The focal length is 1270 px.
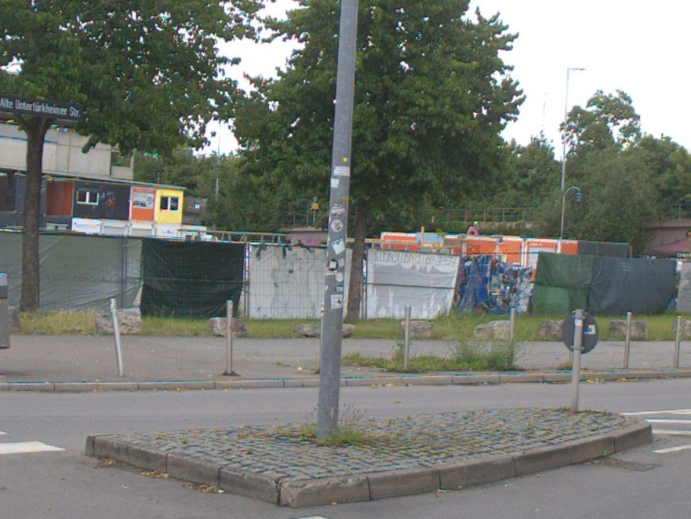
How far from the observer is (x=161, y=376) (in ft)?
51.3

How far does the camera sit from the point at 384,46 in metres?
27.5

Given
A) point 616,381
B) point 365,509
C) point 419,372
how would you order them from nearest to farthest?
point 365,509 < point 419,372 < point 616,381

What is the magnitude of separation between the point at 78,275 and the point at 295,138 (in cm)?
572

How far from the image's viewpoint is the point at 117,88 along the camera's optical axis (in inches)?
869

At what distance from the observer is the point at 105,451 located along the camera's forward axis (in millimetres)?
9909

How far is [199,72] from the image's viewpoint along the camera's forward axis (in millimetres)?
25074

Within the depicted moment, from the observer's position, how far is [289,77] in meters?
30.3

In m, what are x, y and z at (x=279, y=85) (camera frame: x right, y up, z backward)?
(-1.60, 4.02, -30.67)

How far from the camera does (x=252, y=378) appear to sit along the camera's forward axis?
16187 mm

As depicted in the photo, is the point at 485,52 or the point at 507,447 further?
the point at 485,52

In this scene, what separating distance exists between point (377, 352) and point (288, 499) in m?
13.9

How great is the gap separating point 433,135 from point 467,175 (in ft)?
5.52

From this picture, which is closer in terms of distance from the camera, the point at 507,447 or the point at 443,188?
the point at 507,447

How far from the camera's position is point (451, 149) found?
28.6m

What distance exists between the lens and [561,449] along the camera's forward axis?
10.6 meters

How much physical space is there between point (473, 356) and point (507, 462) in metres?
9.93

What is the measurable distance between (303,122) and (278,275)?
16.7 ft

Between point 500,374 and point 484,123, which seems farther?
point 484,123

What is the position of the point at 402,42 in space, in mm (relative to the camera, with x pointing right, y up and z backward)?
(1241, 4460, -27393)

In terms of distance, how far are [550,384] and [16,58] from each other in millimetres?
10767

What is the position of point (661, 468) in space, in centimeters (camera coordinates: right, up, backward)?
(272, -171, -1098)

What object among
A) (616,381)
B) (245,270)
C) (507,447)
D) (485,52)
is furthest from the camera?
(245,270)
